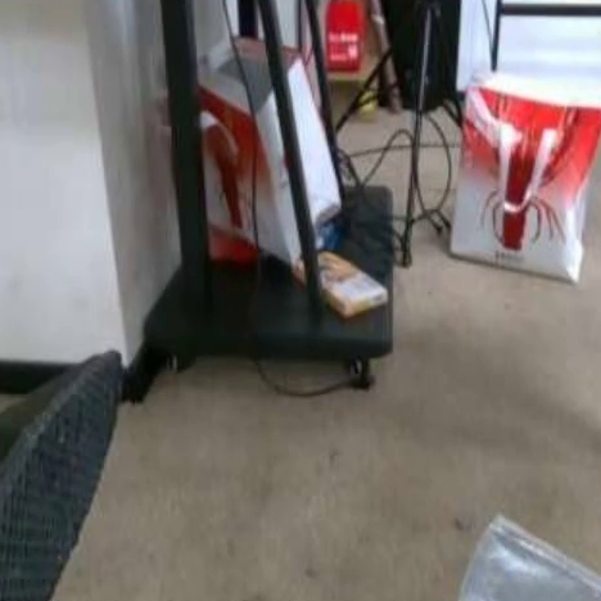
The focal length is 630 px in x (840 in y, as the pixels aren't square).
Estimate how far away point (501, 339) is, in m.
1.212
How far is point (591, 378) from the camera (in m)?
1.112
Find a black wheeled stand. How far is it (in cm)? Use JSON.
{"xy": [215, 308], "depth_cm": 111.5}
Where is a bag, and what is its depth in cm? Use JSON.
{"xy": [527, 139], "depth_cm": 133.8}
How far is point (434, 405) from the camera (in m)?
1.044
